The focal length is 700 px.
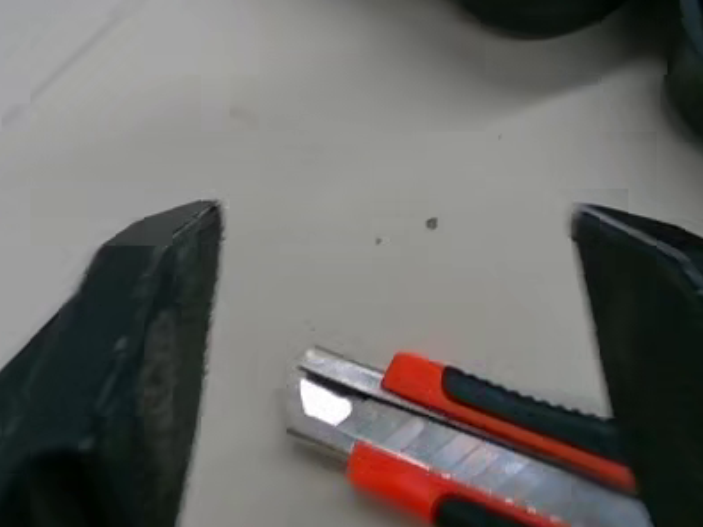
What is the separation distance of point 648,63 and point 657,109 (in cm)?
1.5

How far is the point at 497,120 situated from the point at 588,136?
0.023 meters

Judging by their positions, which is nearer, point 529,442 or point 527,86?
point 529,442

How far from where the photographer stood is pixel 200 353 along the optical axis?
0.297ft

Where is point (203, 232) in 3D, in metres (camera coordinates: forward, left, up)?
(0.094, 0.019, 0.004)

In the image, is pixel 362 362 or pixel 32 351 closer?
pixel 32 351

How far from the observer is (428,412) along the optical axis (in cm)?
14.5

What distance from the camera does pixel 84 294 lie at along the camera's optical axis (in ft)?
0.227

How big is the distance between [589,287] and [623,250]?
16 mm

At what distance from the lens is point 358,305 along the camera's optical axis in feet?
0.528

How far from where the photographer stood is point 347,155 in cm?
18.0

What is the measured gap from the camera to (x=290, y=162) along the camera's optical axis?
184 millimetres

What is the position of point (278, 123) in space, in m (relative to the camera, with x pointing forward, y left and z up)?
(0.191, 0.020, 0.038)

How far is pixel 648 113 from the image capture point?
16.3 cm

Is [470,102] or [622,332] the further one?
[470,102]

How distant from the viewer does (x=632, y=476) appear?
8.4cm

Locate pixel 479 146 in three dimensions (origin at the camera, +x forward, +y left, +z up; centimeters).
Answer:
(17.1, -3.2, 2.9)

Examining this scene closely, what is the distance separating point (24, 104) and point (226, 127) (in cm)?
8.0

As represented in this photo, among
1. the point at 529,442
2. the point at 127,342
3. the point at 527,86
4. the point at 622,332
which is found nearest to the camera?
the point at 127,342

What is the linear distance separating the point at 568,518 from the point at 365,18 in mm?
141

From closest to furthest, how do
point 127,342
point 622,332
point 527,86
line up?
point 127,342 → point 622,332 → point 527,86

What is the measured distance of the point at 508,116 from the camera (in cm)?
17.3

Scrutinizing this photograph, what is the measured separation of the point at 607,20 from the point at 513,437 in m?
0.111
